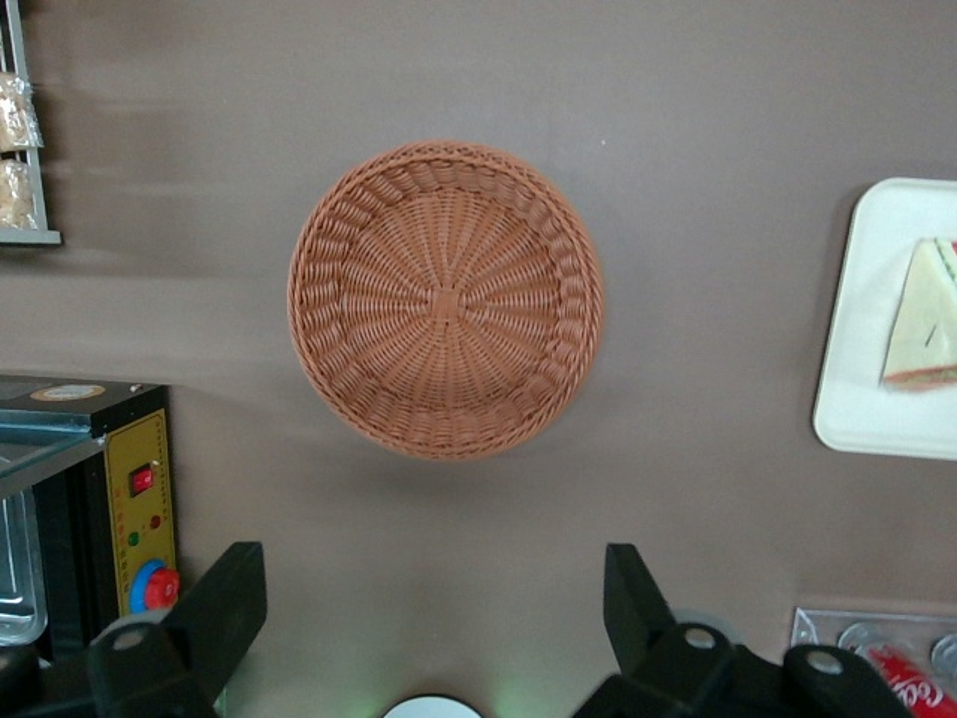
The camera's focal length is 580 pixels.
**how far is the basket seen at (446, 299) in front of gripper along the direction its pointing
a: 42.7cm b: 20.0cm c: 29.2cm d: 62.4cm**
a

**How much higher or lower than the tool line is the basket seen at (446, 299), as seen by the wrist camera?
a: down 4.9cm b: up 4.9cm**
b

